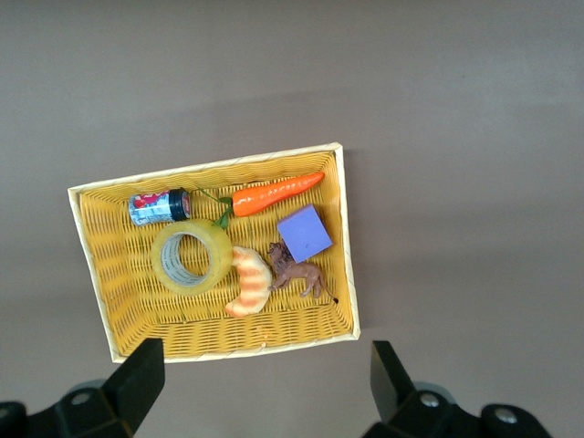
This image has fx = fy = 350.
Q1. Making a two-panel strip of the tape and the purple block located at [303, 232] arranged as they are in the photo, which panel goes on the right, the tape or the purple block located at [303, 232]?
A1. the purple block

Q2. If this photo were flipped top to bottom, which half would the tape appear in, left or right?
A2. left

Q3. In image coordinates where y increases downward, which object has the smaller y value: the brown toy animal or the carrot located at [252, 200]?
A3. the carrot

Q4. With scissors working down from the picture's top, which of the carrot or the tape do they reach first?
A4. the carrot

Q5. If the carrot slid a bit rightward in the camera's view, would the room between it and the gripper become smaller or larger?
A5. smaller

